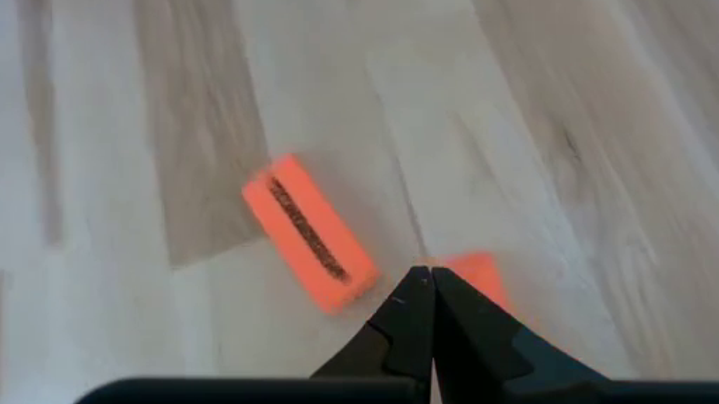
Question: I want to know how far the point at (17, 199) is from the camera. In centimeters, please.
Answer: 19.7

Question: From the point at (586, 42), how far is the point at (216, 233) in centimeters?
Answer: 14.2

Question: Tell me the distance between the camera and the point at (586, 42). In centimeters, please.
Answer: 14.6

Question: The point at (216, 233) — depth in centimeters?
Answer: 16.6

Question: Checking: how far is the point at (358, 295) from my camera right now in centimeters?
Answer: 13.8

